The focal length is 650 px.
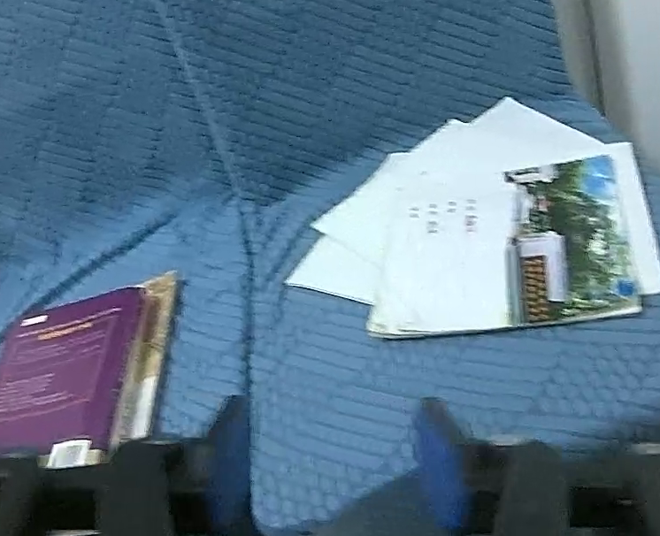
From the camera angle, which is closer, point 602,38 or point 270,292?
point 270,292

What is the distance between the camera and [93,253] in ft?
2.361

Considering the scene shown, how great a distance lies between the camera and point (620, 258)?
0.440 meters

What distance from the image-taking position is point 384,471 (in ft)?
1.288

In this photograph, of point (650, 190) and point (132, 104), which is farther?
point (132, 104)

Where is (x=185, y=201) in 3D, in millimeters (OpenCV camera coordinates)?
(-159, -74, 711)

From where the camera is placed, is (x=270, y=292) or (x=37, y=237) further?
(x=37, y=237)

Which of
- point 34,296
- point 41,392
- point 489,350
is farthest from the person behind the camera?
point 34,296

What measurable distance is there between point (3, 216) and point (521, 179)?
1.922 ft

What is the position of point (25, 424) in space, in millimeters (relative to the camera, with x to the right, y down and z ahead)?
(-249, 129, 485)

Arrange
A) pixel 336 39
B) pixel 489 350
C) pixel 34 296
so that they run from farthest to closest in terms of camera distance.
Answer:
pixel 34 296 → pixel 336 39 → pixel 489 350

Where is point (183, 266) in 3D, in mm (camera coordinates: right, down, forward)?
(-144, -1, 635)

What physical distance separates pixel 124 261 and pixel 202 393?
24.5 centimetres

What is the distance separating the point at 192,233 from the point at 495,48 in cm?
36.1

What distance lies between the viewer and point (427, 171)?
0.595 metres

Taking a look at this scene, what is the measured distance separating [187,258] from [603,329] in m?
0.403

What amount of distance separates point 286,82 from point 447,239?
22.4cm

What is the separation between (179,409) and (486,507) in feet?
1.422

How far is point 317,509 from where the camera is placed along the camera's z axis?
0.389 m

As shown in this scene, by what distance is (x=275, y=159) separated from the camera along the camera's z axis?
0.651 m

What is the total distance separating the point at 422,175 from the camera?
1.954 ft

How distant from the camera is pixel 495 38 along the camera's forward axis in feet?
1.965

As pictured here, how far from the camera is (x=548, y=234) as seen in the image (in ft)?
1.571
